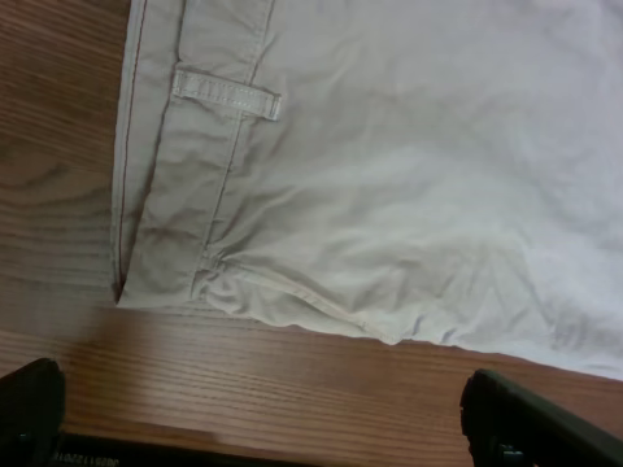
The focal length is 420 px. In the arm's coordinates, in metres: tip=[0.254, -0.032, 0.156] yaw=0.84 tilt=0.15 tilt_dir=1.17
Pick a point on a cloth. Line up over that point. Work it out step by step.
Cloth: pixel (399, 160)
Going straight down, the gripper lands at: (228, 185)
Offset right in the picture: about 0.099 m
Offset up in the picture: about 0.012 m
Picture right, in the arm's axes = (cos(yaw), sin(yaw)) = (cos(0.84), sin(0.84)) = (0.667, 0.745)
Picture up, in the arm's axes = (-sin(yaw), cos(yaw)) = (-0.745, 0.667)
Move = offset right * picture right + offset up * picture up = 0.099 * (0.667, 0.745) + 0.012 * (-0.745, 0.667) = (0.057, 0.082) m
Goal = tip + move = (0.254, -0.032) + (0.057, 0.082) = (0.311, 0.050) m
Length of the move = sqrt(0.057^2 + 0.082^2) = 0.100 m
Lined up to begin with (within 0.02 m)? 0.100 >= 0.02, so no
